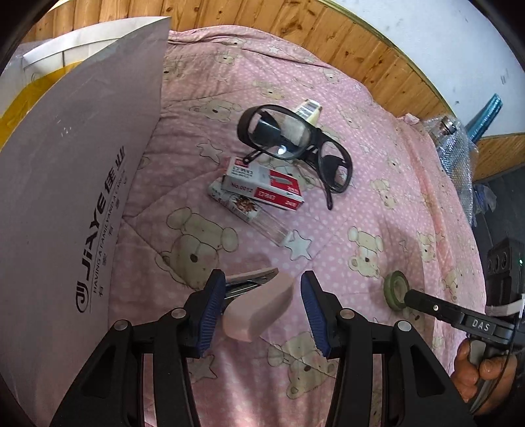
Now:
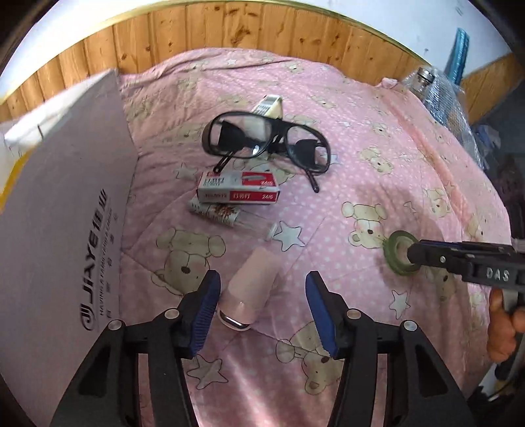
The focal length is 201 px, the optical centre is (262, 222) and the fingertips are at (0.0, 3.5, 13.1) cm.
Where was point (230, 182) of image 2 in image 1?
[258, 178]
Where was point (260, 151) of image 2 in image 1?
[291, 155]
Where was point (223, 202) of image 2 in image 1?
[247, 196]
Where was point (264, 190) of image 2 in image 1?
[290, 196]
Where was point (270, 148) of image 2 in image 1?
[302, 155]
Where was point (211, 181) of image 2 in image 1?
[240, 171]
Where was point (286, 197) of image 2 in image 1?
[303, 206]
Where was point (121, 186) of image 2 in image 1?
[138, 145]
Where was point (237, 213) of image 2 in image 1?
[257, 211]
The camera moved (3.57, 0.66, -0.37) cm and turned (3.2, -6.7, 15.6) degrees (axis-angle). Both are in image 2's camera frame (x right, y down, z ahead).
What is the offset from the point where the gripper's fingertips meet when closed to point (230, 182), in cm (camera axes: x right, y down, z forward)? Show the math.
Match in image 1: (258, 178)
Lens distortion: small
Corrected for the turn = (258, 178) rotated by (-3.2, 6.7, -15.6) degrees = (271, 189)
Shift in x = 271 - 230 = 41 px
Pixels from centre = 271 - 262 = 9 px
Depth = (focal length * move right - pixels from centre * move ahead) / shift = (201 * 3.57 - 9 * (-0.37)) / 41 = (717.57 - (-3.33)) / 41 = 720.9 / 41 = 17.6 cm
Right of the camera = (x - centre x) * depth / focal length = (230 - 262) * 17.6 / 201 = -2.8 cm
Down from the camera = (y - centre y) * depth / focal length = (182 - 222) * 17.6 / 201 = -3.5 cm
Offset = (right, down, depth) - fingertips = (-2.8, -3.5, 17.6) - (0.0, 3.5, 13.1) = (-2.8, -7.0, 4.5) cm
Would closing now pinch that exact spot? no
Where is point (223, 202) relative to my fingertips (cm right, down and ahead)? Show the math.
Match in image 1: (247, 196)
Lens distortion: small
Corrected for the turn = (247, 196) rotated by (-3.2, 6.7, -15.6) degrees = (265, 209)
Shift in x = 265 - 223 = 42 px
Pixels from centre = 265 - 262 = 3 px
Depth = (focal length * move right - pixels from centre * move ahead) / shift = (201 * 3.57 - 3 * (-0.37)) / 42 = (717.57 - (-1.11)) / 42 = 718.68 / 42 = 17.1 cm
Right of the camera = (x - centre x) * depth / focal length = (223 - 262) * 17.1 / 201 = -3.3 cm
Down from the camera = (y - centre y) * depth / focal length = (202 - 222) * 17.1 / 201 = -1.7 cm
Offset = (right, down, depth) - fingertips = (-3.3, -1.7, 17.1) - (0.0, 3.5, 13.1) = (-3.3, -5.2, 4.0) cm
Would closing now pinch that exact spot? no
